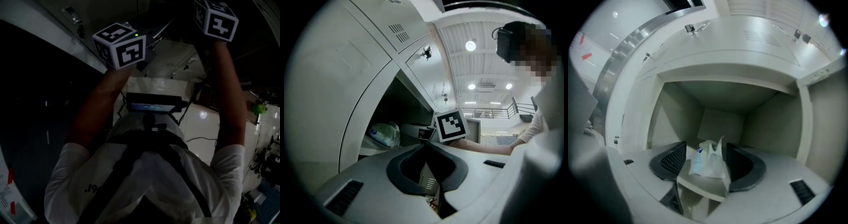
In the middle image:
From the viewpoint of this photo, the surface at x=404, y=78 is 17 centimeters away.
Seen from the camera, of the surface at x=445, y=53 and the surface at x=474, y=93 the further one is the surface at x=474, y=93.
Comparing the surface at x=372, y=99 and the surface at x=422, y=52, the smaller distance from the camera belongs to the surface at x=372, y=99.
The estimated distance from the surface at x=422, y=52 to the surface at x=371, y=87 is 26 centimeters.
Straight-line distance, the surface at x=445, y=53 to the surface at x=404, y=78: 373 centimeters.
